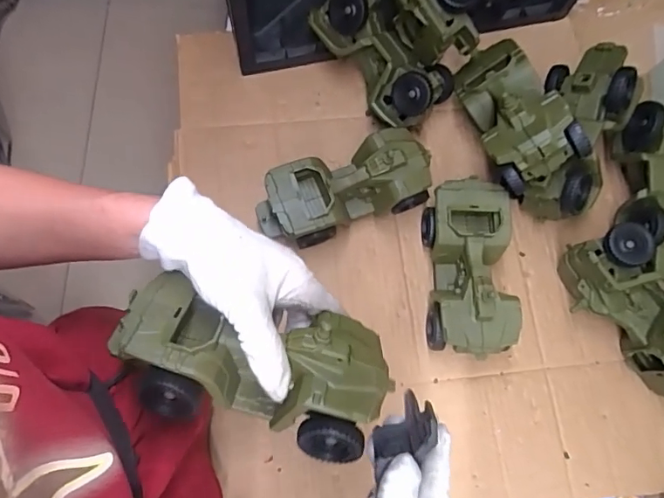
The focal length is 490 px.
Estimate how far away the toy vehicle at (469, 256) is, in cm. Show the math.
Edge pixels: (468, 177), (476, 356)
Actual span ~ 19.1 cm
Span in pixels = sqrt((476 - 468)**2 + (356 - 177)**2) = 179 px
Depth = focal length * actual span / span in pixels = 490 * 19.1 / 179 = 52.3 cm
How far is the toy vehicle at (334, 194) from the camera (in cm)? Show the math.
Edge pixels: (256, 217), (430, 158)
Actual span ~ 20.3 cm
Span in pixels = sqrt((430 - 256)**2 + (217 - 158)**2) = 184 px
Depth = focal length * actual span / span in pixels = 490 * 20.3 / 184 = 54.1 cm
